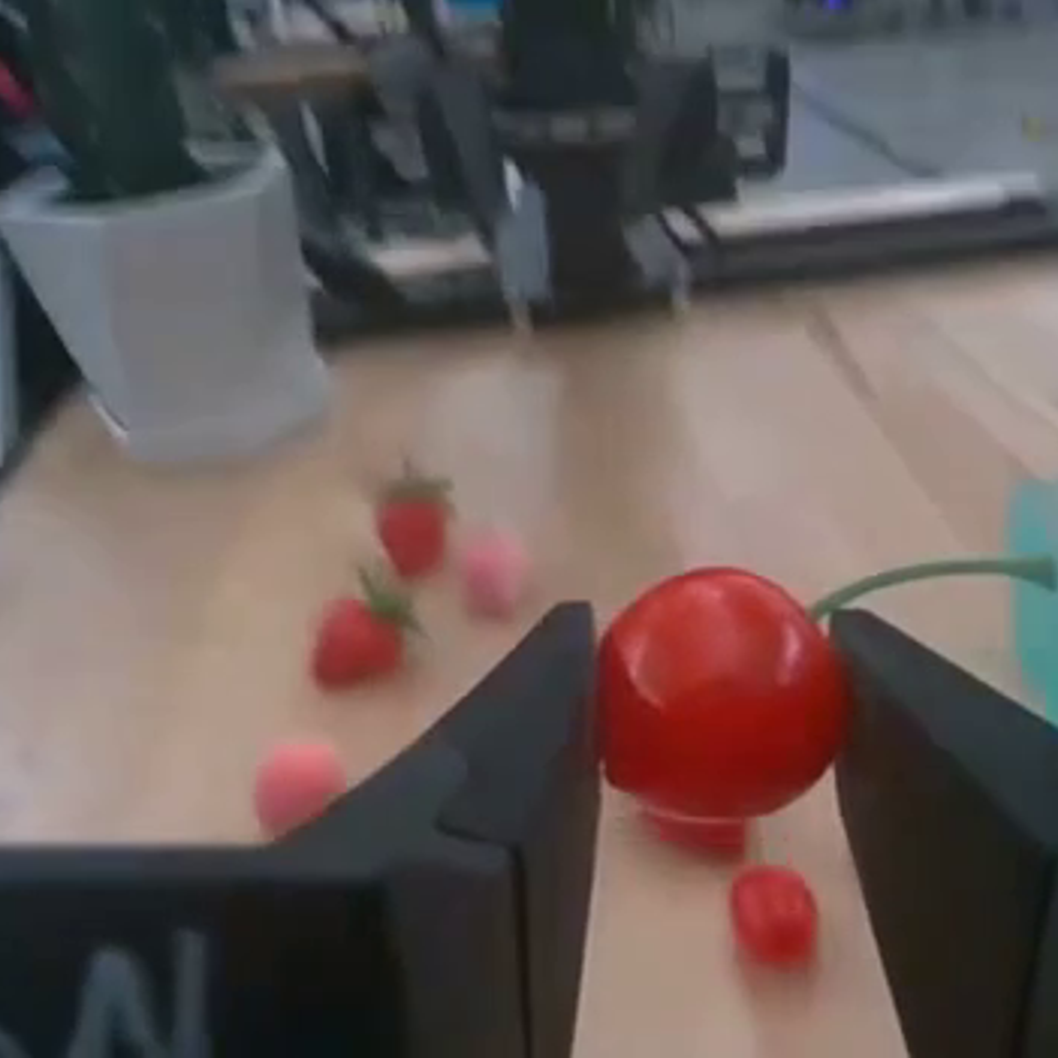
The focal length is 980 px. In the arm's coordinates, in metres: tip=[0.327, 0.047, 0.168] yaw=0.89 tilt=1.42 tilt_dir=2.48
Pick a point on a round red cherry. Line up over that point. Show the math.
Round red cherry: pixel (721, 697)
Spot straight below the gripper: (705, 679)
Offset right in the picture ≈ 0.001 m
Offset up in the picture ≈ -0.015 m
Picture right, in the arm's axes = (cos(yaw), sin(yaw)) = (cos(0.89), sin(0.89)) = (0.629, 0.777)
Picture up, in the arm's axes = (-sin(yaw), cos(yaw)) = (-0.777, 0.629)
Move = offset right × picture right + offset up × picture up = 0.001 × (0.629, 0.777) + (-0.015) × (-0.777, 0.629) = (0.012, -0.009) m
Goal = tip + move = (0.327, 0.047) + (0.012, -0.009) = (0.339, 0.038) m
Length of the move = √(0.012² + (-0.009)²) = 0.015 m
Lined up already (within 0.02 m)? 0.015 < 0.02, so yes
